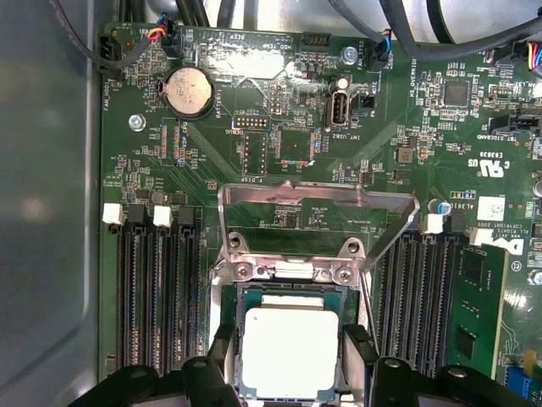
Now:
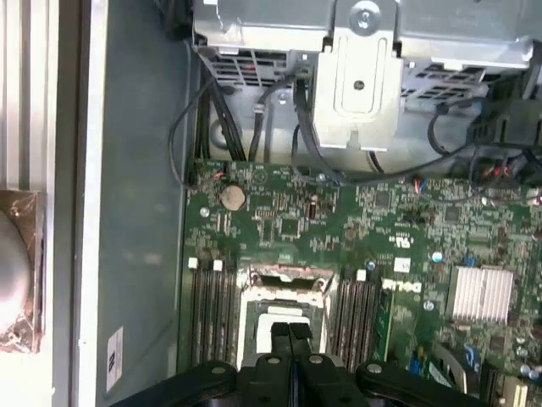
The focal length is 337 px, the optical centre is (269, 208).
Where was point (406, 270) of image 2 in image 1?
[499, 218]
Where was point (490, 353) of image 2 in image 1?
out of view
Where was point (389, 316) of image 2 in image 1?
[494, 297]
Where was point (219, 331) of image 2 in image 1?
[173, 343]
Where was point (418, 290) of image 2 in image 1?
[519, 251]
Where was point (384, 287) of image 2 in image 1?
[477, 242]
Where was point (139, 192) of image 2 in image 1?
out of view
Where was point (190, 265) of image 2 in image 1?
[107, 219]
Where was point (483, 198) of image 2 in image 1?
out of view
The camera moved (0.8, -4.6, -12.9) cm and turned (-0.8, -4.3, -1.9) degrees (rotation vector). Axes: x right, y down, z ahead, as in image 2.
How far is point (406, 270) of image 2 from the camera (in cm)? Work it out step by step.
Same point in image 1: (499, 218)
Lens distortion: small
Without the rotation = (499, 218) rotated by (0.8, 4.3, 1.9) degrees = (538, 222)
Disparity in x = 538 - 406 = 132 px
Pixels from centre = 538 - 269 = 269 px
Depth = (focal length * move right - pixels from centre * move ahead) / disparity = (337 * 0.8 - 269 * (-12.9)) / 132 = (269.6 - (-3470.1)) / 132 = 3739.7 / 132 = 28.3 cm
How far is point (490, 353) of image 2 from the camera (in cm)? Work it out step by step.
Same point in image 1: out of view, so can't triangulate
Estimated depth ~ 28.5 cm
